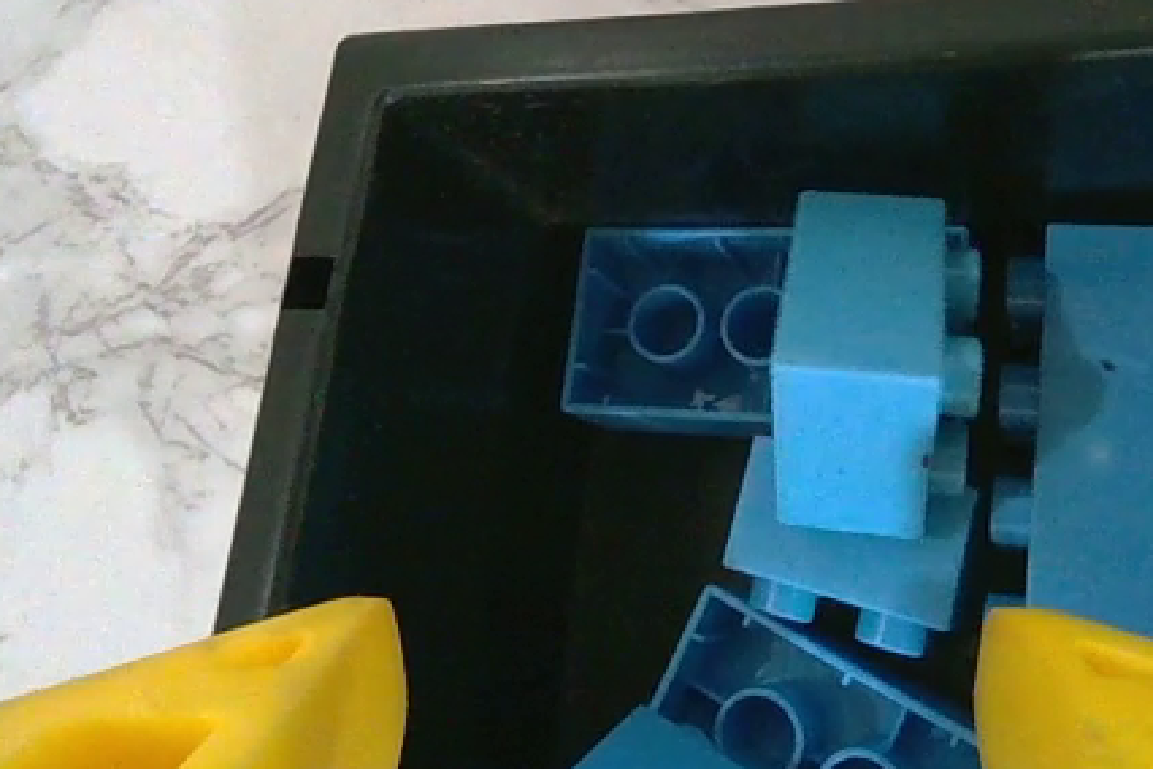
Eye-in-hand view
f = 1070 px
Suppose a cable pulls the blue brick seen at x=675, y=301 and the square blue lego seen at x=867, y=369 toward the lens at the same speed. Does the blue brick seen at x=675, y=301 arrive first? No.
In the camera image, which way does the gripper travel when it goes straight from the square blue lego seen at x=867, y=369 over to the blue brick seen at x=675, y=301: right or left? Left.
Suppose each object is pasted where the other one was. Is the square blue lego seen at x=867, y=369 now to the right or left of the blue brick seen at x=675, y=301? Left.
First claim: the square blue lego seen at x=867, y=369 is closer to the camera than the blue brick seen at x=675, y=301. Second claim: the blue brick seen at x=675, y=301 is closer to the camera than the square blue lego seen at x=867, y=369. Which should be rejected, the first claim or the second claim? The second claim.
